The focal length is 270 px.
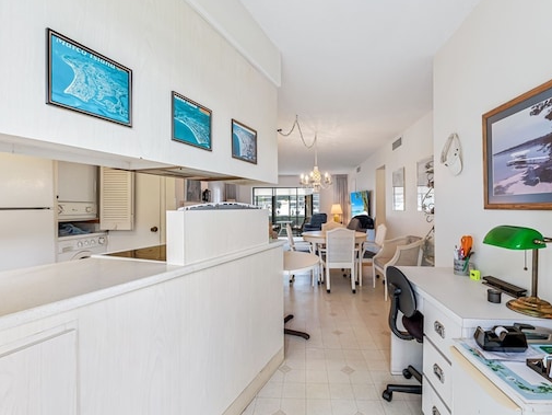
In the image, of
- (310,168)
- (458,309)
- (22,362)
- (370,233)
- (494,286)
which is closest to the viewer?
(22,362)

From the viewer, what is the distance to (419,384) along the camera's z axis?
1859mm

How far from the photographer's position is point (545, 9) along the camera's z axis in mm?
1196

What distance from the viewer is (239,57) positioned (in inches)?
73.5

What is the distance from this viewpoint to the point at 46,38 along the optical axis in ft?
2.88

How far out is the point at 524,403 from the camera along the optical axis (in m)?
0.70

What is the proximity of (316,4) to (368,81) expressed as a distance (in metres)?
1.34

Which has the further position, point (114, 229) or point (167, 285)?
point (114, 229)

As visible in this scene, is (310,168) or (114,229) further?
(310,168)

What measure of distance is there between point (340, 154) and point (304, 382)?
5.89 m

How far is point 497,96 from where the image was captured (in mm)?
1533

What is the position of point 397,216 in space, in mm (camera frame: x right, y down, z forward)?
(2370, 169, 5087)

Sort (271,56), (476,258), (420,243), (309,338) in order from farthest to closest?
(420,243)
(309,338)
(271,56)
(476,258)

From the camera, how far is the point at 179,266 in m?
1.33

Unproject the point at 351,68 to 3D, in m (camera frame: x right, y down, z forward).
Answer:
(0.75, -1.35, 2.61)

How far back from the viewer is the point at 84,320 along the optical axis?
926 millimetres

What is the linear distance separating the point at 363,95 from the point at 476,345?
9.75ft

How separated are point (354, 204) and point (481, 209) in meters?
7.13

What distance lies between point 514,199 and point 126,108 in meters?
1.93

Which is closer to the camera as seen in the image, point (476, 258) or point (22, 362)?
point (22, 362)

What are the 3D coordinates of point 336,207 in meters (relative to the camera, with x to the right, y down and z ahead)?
(2.20, 0.00, 9.61)

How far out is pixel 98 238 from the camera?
9.53 feet

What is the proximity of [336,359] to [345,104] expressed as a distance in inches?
117
